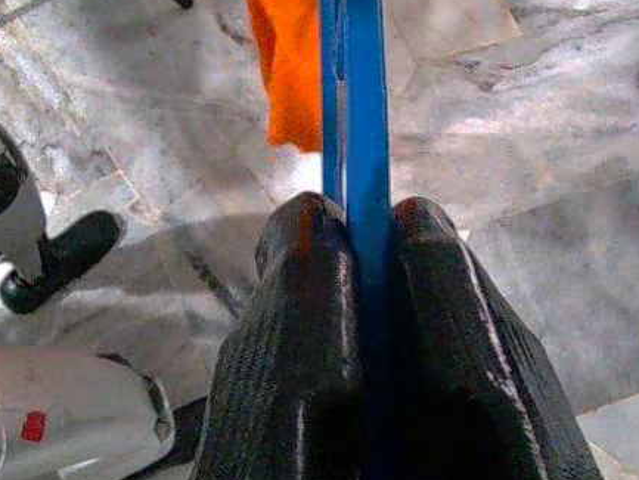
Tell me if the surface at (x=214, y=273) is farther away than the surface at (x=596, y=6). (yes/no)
No
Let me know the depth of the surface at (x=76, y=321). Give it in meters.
0.824
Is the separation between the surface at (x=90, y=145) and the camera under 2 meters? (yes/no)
Yes
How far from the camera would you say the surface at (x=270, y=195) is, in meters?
0.882
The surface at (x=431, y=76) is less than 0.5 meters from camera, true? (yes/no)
No
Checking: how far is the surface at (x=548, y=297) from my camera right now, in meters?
0.845
